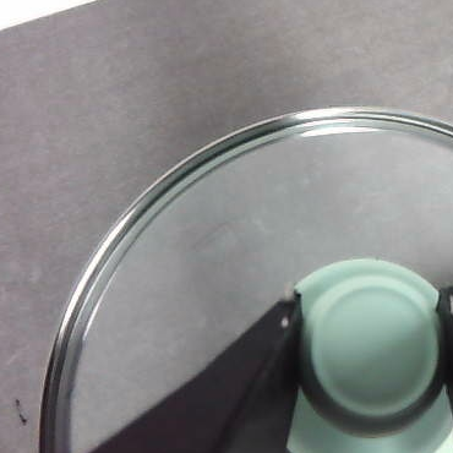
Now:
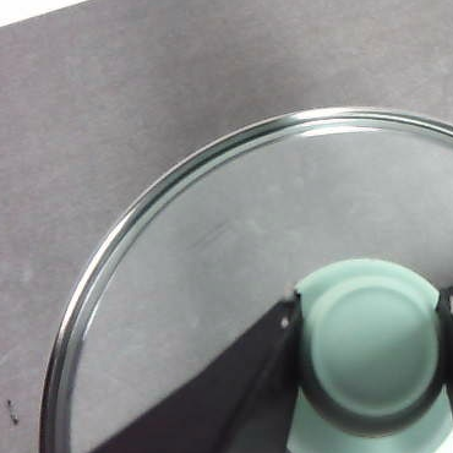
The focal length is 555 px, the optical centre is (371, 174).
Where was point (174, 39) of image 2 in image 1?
[180, 40]
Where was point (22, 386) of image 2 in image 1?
[31, 385]
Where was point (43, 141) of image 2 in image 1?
[51, 141]
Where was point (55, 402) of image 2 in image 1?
moved
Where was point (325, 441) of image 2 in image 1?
moved
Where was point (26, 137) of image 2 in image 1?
[34, 138]
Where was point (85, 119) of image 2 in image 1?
[92, 119]
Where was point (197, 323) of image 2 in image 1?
[205, 323]
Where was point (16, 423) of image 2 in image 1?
[25, 422]
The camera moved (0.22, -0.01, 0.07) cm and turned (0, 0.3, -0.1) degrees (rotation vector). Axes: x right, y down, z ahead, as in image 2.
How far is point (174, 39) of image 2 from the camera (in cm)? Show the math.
Match in image 1: (180, 40)
Lens distortion: small
Without the rotation = (180, 40) rotated by (0, -0.3, 0.1) degrees = (177, 39)
Disparity in x = 177 - 174 = 3 px, too small to triangulate
Depth ≈ 43.7 cm
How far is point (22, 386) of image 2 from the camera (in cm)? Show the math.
Match in image 1: (31, 385)
Lens distortion: small
Without the rotation = (31, 385) rotated by (0, -0.3, 0.1) degrees = (27, 385)
Disparity in x = 27 - 22 = 5 px, too small to triangulate
Depth ≈ 33.2 cm
